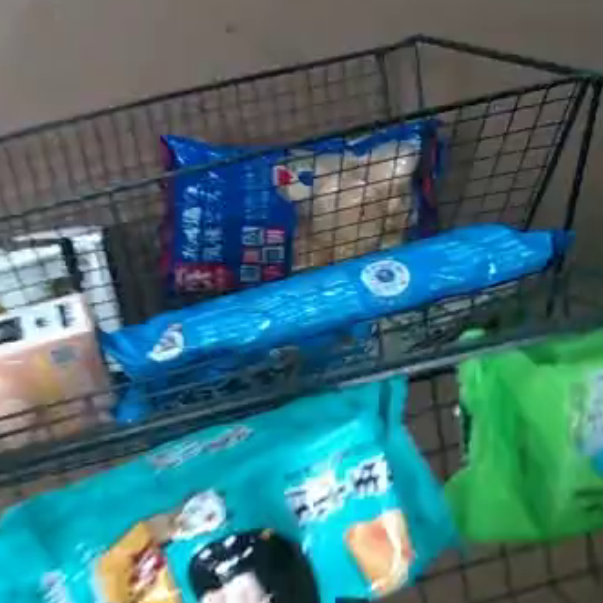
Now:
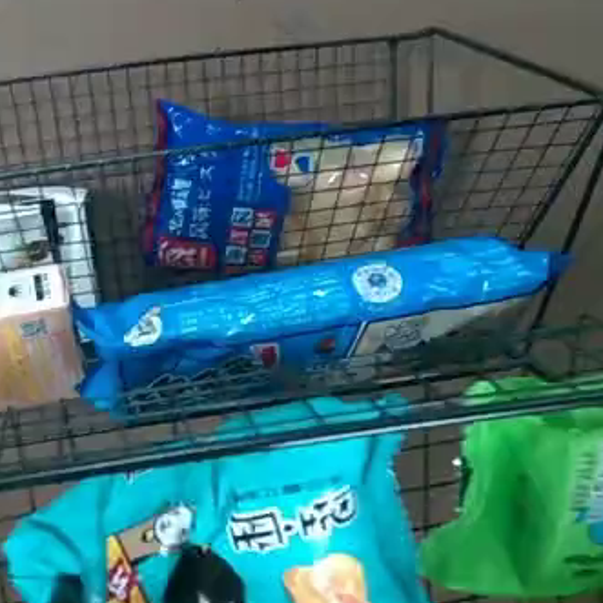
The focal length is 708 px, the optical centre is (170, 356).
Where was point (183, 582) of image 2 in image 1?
moved
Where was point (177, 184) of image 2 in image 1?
[187, 212]
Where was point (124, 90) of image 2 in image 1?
[129, 130]
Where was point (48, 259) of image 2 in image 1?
[71, 292]
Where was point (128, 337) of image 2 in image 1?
[151, 354]
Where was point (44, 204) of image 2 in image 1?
[63, 243]
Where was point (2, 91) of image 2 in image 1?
[14, 145]
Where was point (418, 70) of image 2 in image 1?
[407, 77]
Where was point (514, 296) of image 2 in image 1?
[521, 276]
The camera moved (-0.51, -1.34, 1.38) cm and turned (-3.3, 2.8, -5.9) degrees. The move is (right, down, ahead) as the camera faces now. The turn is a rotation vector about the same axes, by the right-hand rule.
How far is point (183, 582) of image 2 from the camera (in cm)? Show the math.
In image 1: it moved, so can't triangulate
Depth ≈ 14.1 cm
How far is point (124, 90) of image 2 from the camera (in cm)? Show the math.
In image 1: (129, 130)
Lens distortion: small
Corrected for the turn = (129, 130) rotated by (3.3, -2.8, 5.9) degrees = (119, 78)
Parallax in y = 78 - 90 = -12 px
Pixels from centre = 78 - 356 = -278 px
Depth = (focal length × move down - pixels from centre × move ahead) / parallax = (708 × (-1.34) - (-278) × 1.38) / (-12) = (-948.72 - (-383.64)) / (-12) = -565.08 / (-12) = 47.1 cm
